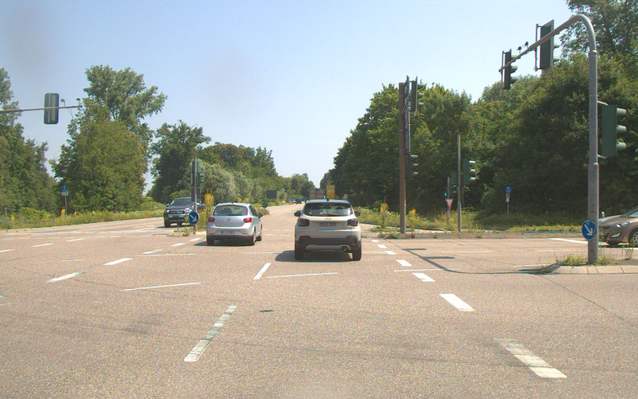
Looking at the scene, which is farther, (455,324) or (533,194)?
(533,194)

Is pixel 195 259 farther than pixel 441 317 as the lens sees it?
Yes

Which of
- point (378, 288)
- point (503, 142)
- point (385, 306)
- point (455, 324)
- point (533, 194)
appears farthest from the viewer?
point (503, 142)

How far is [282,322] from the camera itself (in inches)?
288

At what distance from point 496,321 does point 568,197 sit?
36.7 metres

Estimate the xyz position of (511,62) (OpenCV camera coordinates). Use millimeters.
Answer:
(6197, -4206, 18758)

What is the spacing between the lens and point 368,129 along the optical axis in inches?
2779

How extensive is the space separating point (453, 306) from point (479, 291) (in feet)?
5.16

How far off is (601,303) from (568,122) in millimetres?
34198

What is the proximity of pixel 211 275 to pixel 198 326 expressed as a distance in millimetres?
4922

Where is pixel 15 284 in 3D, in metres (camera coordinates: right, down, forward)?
(-5.60, 1.50, 10.96)

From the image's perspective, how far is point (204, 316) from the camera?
7.80 m

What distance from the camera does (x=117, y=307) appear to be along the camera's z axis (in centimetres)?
835

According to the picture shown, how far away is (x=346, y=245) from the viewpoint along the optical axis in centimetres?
1451

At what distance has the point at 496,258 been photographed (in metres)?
15.6

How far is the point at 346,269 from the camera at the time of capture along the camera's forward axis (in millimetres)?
13179

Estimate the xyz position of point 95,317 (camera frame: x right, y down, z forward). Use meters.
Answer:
(-2.88, 1.45, 7.62)

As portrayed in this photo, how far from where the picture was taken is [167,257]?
15.8 meters

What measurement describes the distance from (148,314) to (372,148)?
63.1 m

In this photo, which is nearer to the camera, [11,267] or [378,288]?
[378,288]

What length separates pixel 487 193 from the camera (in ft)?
150

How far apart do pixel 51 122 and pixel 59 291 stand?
19141mm

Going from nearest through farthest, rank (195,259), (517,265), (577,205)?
(517,265), (195,259), (577,205)
